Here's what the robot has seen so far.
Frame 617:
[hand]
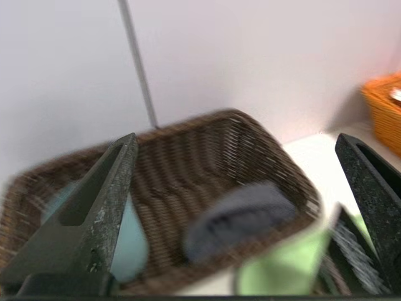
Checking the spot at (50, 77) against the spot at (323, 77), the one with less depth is the spot at (50, 77).
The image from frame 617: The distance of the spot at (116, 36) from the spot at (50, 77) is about 0.078 meters.
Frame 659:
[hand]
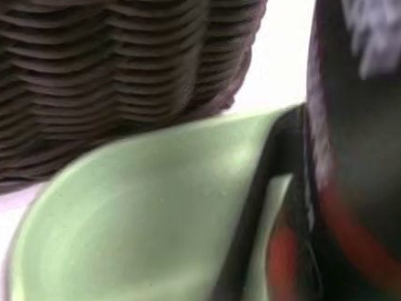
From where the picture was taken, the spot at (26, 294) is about 0.154 meters away.
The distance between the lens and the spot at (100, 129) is 0.173 meters.
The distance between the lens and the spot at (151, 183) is 0.179 meters.
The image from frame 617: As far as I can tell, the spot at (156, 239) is 0.337 meters from the camera.
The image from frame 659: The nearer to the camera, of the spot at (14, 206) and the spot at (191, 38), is the spot at (191, 38).
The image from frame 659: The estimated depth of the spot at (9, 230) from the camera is 0.180 meters.
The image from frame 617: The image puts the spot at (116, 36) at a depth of 0.274 meters.
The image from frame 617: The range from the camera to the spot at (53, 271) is 0.062 meters.
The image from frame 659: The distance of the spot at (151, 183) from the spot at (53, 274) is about 0.036 meters.
